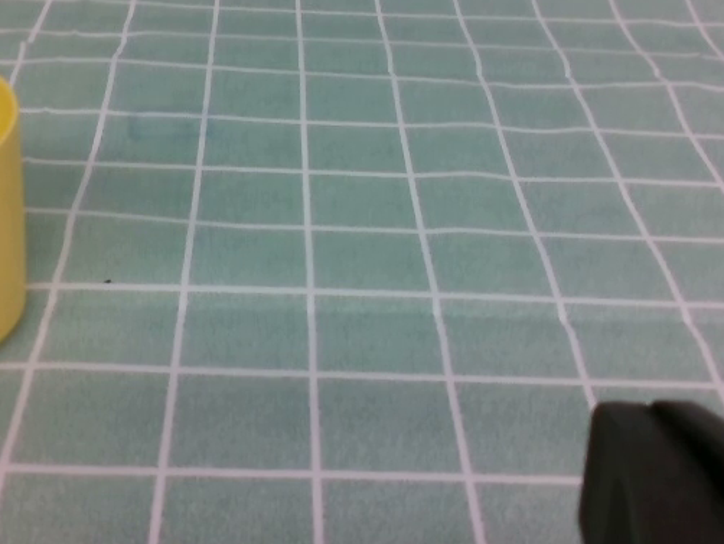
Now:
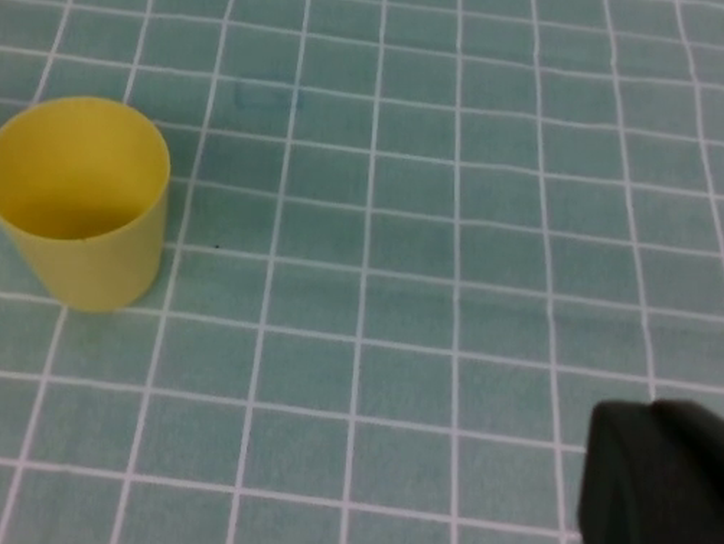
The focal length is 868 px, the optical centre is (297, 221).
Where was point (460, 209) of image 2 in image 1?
[423, 219]
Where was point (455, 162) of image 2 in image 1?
[407, 174]
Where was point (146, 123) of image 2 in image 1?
out of view
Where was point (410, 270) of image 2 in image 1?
[371, 287]
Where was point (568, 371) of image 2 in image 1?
[607, 385]
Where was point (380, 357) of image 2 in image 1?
[345, 392]
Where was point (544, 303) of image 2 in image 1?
[553, 309]
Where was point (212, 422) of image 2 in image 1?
[104, 500]
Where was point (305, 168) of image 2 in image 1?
[221, 192]
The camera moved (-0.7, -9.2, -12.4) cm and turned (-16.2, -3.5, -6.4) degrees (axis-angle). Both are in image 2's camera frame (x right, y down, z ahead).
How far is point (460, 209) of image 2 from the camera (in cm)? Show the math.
In image 1: (423, 219)
Lens distortion: small
With the camera's turn undone = (423, 219) rotated by (16.2, 3.5, 6.4) degrees = (498, -16)
Disparity in y = -16 - 209 = -225 px
Pixels from centre = -16 - 221 = -237 px
Depth = (focal length · move down - pixels from centre · move ahead) / disparity = (868 · (-9.2) - (-237) · (-12.4)) / (-225) = (-7985.6 - 2938.8) / (-225) = -10924.4 / (-225) = 48.6 cm
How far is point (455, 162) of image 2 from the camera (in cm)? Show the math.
In image 1: (407, 174)
Lens distortion: small
With the camera's turn undone = (407, 174) rotated by (16.2, 3.5, 6.4) degrees = (489, -67)
Disparity in y = -67 - 162 = -229 px
Pixels from centre = -67 - 221 = -288 px
Depth = (focal length · move down - pixels from centre · move ahead) / disparity = (868 · (-9.2) - (-288) · (-12.4)) / (-229) = (-7985.6 - 3571.2) / (-229) = -11556.8 / (-229) = 50.5 cm
